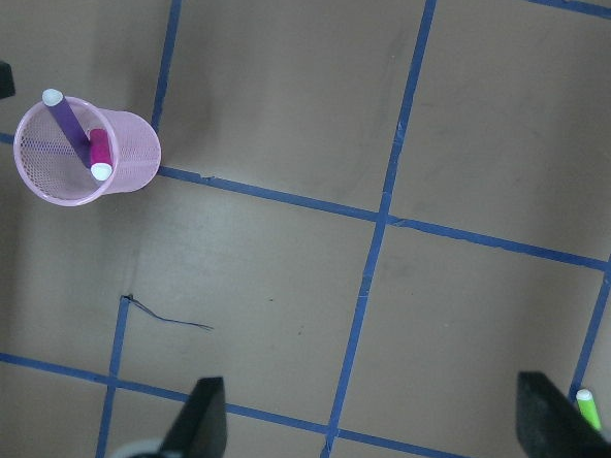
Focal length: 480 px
Input: What forward advance puts the fingertips level with the purple pen at (54, 99)? Reply in plain English.
Output: About 226mm.
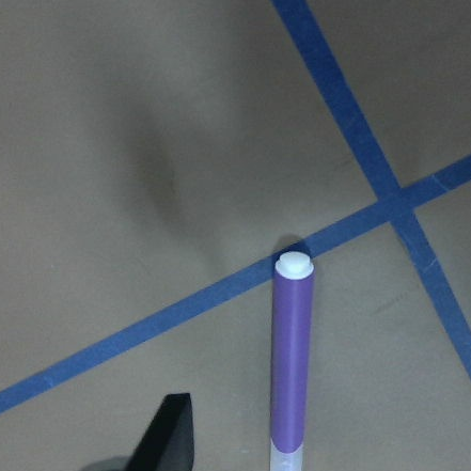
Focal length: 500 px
Input: What forward advance puts the fingertips level with the purple pen at (293, 278)? Reply in plain English.
Output: About 35mm.
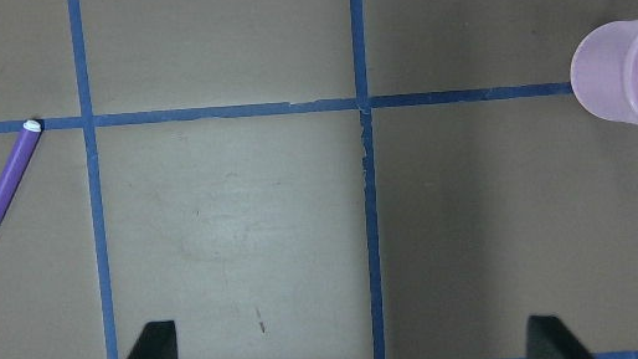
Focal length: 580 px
Input: What forward advance puts the fingertips level with the purple pen at (17, 162)? Reply in plain English.
Output: About 333mm.
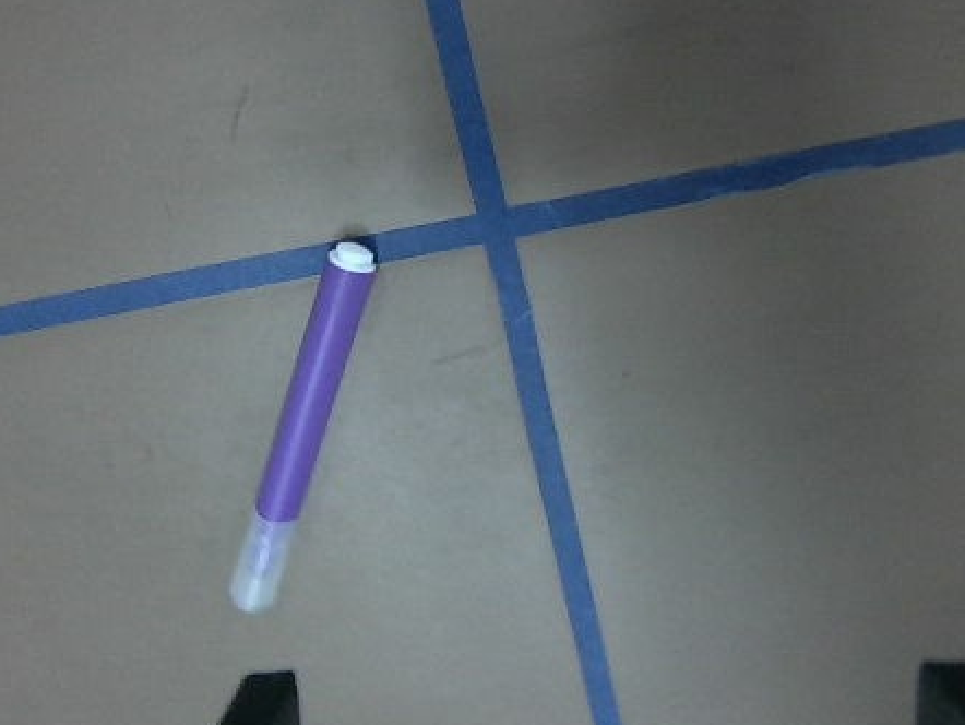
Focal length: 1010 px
Input: What forward advance puts the fingertips level with the purple pen at (350, 271)? Reply in plain English.
Output: About 159mm.
